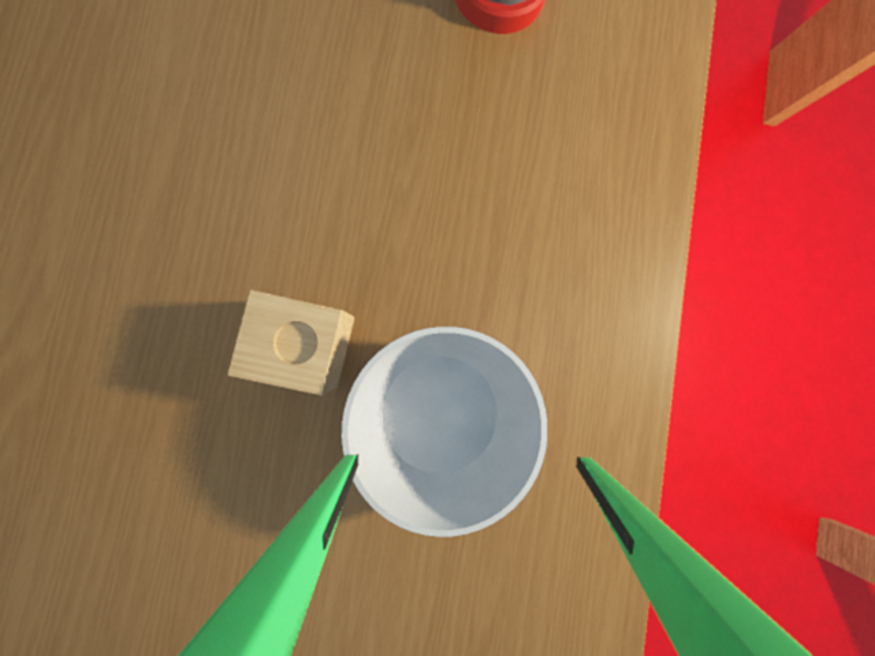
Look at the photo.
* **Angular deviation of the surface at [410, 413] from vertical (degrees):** 90
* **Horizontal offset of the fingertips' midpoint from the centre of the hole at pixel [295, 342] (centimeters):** 11.6
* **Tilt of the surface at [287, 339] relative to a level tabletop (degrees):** 0
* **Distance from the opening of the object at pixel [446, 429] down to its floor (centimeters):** 5.8
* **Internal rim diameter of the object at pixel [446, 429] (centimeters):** 13.5
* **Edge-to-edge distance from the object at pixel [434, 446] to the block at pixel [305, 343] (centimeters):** 2.0
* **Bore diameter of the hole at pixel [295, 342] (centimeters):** 3.1
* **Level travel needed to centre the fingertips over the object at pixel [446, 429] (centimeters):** 1.2
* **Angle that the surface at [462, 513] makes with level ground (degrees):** 81
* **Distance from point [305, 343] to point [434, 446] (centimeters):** 13.7
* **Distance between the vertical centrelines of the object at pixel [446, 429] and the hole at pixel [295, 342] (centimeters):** 12.4
